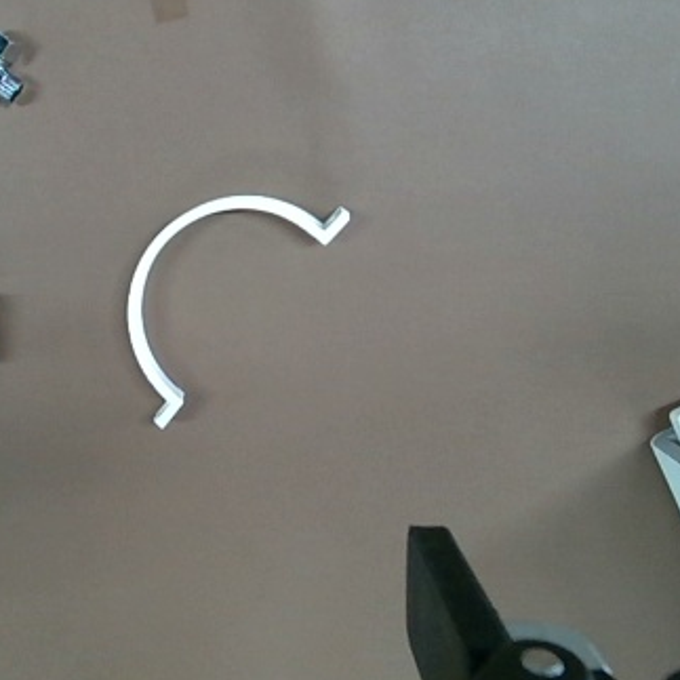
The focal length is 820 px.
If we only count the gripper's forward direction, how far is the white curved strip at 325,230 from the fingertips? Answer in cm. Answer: Approx. 40.3 centimeters.
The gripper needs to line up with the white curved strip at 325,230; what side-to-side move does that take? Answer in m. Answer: Approximately 0.081 meters to the right.
